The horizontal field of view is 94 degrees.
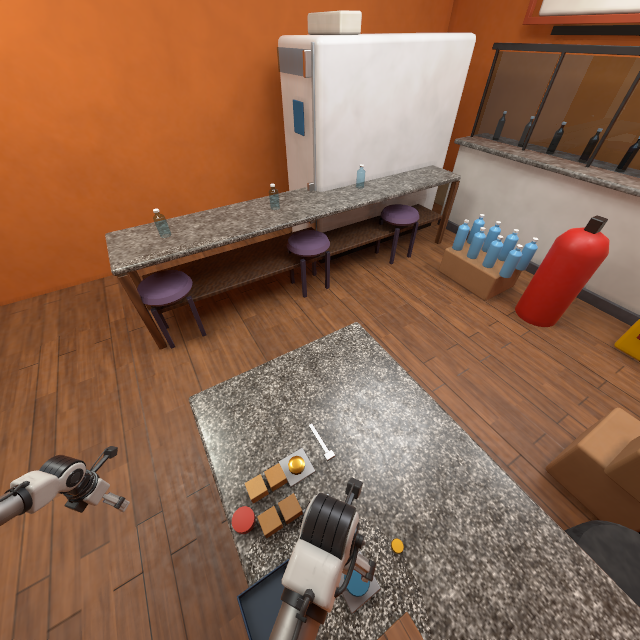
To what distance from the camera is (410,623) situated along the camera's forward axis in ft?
2.563

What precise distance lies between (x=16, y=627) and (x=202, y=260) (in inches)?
94.71

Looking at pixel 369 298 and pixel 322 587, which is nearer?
pixel 322 587

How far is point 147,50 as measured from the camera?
237.0 cm

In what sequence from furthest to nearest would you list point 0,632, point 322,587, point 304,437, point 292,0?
point 292,0 > point 0,632 > point 304,437 > point 322,587

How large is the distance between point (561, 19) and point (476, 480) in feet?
12.534

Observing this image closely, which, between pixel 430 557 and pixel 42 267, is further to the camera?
pixel 42 267

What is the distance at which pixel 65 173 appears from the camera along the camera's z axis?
2.552 m

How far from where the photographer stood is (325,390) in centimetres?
130.0

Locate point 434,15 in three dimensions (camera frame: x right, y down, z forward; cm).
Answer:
(127.9, -340.0, 334.7)

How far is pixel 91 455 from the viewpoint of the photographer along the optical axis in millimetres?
1857

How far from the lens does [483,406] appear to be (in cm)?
207.7

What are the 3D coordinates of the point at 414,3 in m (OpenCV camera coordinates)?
(0.999, -3.345, 3.168)

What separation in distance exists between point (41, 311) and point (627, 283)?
526.4 cm

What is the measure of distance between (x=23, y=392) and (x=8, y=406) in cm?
11.6

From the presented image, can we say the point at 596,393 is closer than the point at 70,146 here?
Yes

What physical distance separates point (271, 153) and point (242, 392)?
9.757ft

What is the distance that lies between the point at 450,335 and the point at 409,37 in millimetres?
2445

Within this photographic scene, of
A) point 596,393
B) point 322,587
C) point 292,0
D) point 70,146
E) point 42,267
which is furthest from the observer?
point 42,267

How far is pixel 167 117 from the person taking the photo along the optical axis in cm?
267.9

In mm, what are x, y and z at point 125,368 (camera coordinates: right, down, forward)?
(-1515, 378, 2334)

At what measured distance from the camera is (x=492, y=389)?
2.174 meters

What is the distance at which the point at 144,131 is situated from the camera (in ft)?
8.711
